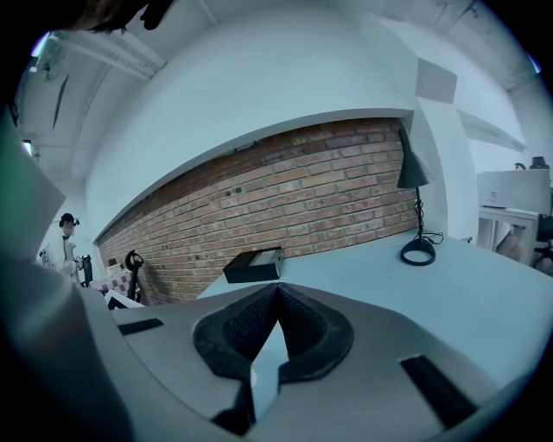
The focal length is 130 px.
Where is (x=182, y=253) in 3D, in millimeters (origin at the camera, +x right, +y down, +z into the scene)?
(-739, 261, 851)

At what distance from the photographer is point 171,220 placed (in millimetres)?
833

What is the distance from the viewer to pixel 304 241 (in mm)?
691

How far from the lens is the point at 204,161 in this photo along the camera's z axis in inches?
26.40

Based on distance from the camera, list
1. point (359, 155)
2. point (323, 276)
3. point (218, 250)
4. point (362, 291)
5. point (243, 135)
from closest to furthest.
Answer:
point (362, 291) → point (323, 276) → point (243, 135) → point (359, 155) → point (218, 250)

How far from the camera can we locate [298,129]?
0.616m

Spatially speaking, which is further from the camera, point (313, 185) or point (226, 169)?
point (226, 169)

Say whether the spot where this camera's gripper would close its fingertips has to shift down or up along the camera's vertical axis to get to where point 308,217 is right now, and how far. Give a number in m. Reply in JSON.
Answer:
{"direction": "up", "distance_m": 0.061}

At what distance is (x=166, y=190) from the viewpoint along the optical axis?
2.650 ft

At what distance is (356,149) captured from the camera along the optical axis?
1.914 feet

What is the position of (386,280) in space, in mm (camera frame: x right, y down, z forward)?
(343, 194, 324)

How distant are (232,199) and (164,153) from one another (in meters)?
0.568

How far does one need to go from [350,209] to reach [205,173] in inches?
34.62

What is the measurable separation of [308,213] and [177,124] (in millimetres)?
975

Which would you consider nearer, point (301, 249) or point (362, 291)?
point (362, 291)

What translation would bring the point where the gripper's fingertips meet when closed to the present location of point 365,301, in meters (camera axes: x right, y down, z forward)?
(0.242, 0.172, 0.177)

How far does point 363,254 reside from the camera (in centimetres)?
52.7

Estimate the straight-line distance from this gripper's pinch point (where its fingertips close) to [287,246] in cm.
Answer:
61.3

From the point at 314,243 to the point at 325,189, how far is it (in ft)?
0.964

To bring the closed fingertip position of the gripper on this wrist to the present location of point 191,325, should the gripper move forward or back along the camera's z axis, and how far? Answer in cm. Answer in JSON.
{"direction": "back", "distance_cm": 6.9}

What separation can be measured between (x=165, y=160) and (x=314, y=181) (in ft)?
3.024

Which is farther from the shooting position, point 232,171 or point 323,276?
point 232,171

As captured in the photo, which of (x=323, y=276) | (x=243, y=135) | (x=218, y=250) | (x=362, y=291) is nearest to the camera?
(x=362, y=291)

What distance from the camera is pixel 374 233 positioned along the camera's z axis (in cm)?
62.1

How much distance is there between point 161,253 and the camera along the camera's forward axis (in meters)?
0.907

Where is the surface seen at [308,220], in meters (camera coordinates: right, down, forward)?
(0.152, 0.006, 0.674)

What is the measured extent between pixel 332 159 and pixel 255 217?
1.694 ft
